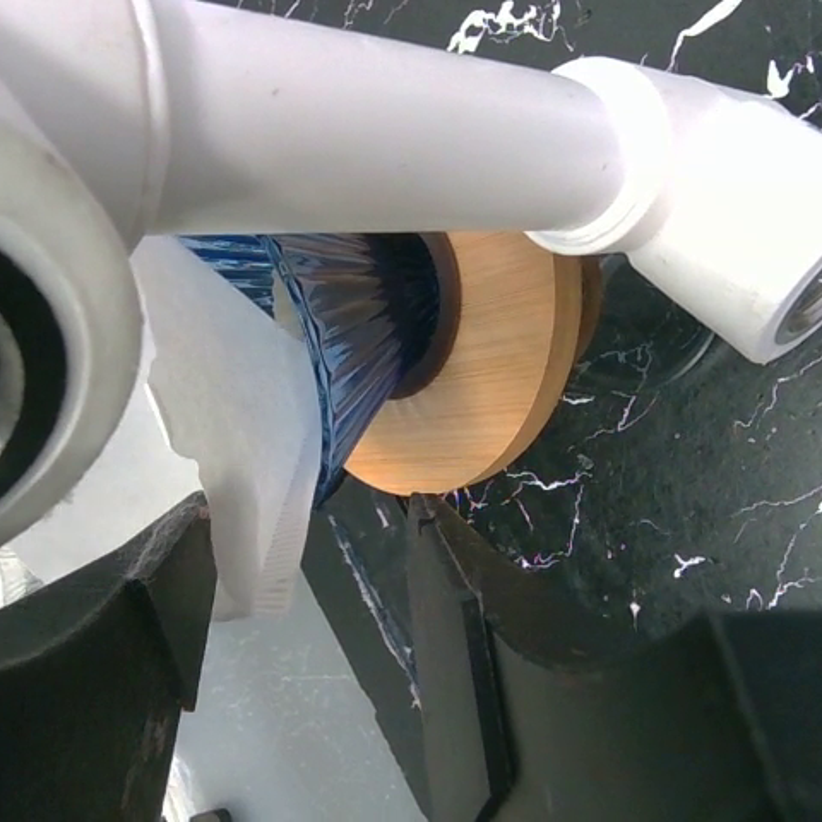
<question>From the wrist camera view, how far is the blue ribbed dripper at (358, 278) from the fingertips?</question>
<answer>64 millimeters</answer>
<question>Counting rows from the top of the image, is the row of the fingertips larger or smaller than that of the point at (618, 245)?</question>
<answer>larger</answer>
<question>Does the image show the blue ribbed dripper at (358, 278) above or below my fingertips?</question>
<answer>above</answer>
